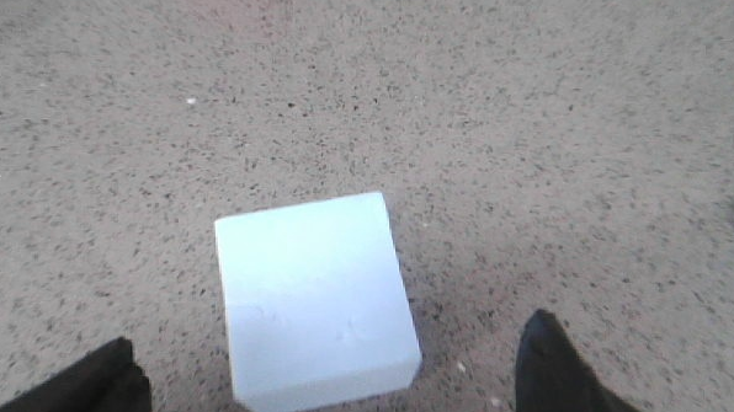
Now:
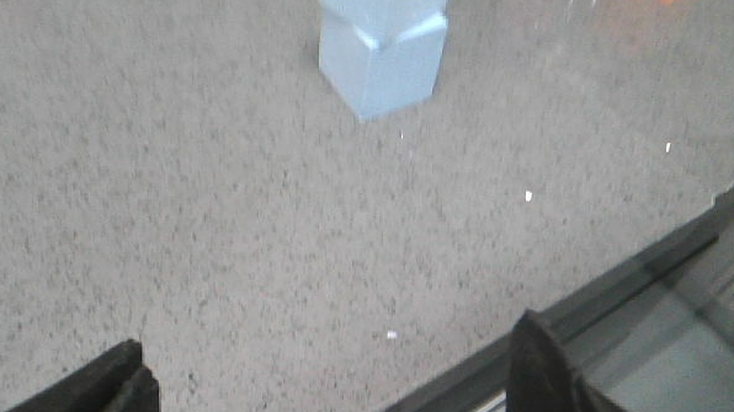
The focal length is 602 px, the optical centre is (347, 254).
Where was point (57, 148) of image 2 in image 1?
hidden
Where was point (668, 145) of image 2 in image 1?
out of view
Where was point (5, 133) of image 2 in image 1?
hidden
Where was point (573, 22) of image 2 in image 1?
out of view
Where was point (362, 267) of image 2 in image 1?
out of view
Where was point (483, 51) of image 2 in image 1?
out of view
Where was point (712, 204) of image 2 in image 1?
out of view
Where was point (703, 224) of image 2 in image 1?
out of view
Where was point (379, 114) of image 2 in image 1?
out of view
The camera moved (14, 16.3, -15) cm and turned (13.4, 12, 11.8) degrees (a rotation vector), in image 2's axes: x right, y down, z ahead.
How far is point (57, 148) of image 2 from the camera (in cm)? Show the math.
In image 1: hidden, so can't triangulate
Estimated depth ~ 37.9 cm
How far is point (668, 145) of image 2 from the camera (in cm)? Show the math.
In image 1: out of view, so can't triangulate
Estimated depth ~ 42.4 cm
